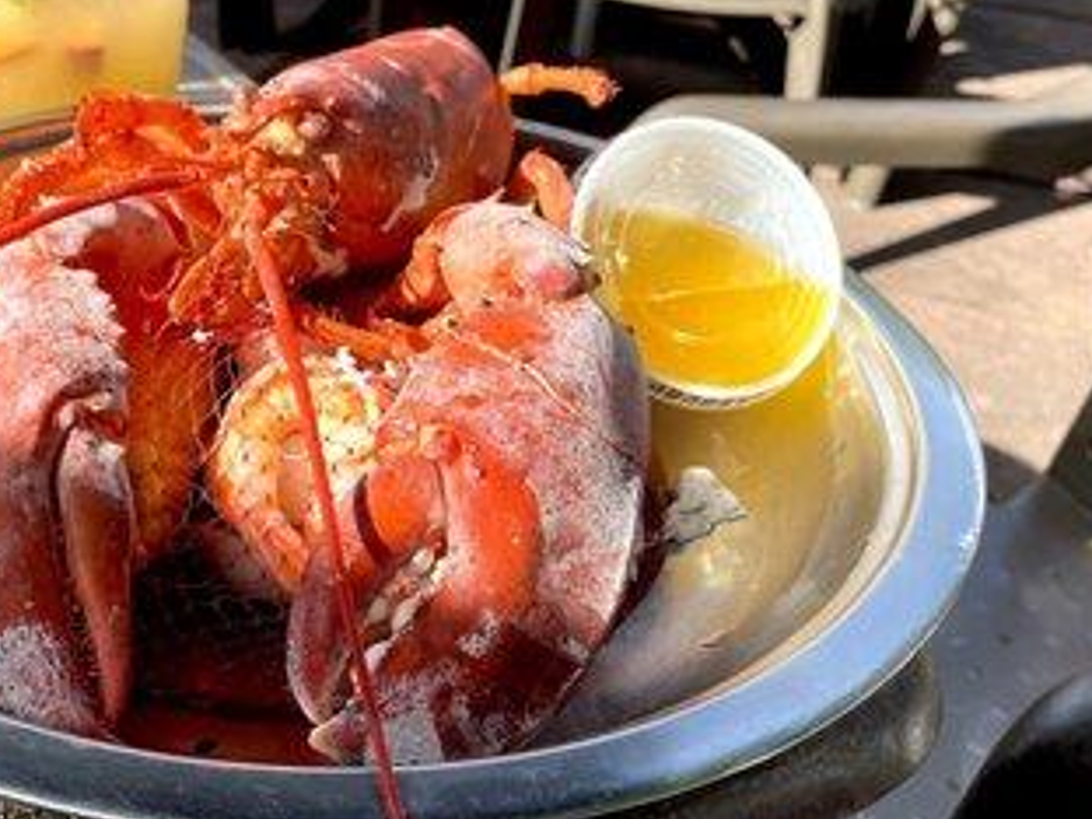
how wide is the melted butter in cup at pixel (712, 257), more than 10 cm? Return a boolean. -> False
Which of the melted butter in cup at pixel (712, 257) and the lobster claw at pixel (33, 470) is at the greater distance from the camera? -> The melted butter in cup
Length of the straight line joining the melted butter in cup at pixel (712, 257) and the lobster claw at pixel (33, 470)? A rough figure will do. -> 22 cm
